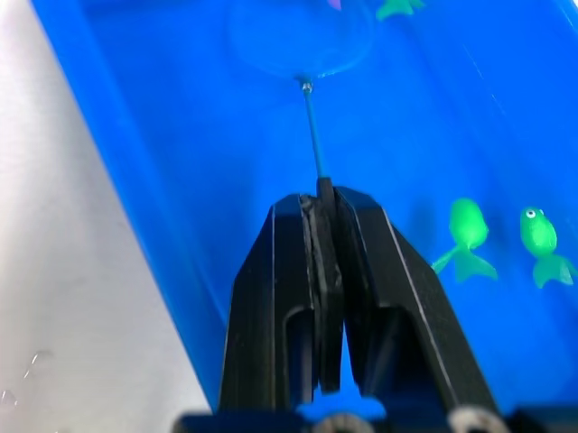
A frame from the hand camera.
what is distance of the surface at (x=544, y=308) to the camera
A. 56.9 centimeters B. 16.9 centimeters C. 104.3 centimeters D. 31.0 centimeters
B

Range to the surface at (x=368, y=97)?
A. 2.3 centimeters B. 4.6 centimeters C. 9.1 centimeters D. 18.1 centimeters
D

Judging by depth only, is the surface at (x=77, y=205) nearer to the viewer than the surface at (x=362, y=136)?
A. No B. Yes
B

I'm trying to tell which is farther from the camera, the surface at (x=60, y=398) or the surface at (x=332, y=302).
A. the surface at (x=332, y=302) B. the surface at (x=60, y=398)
B

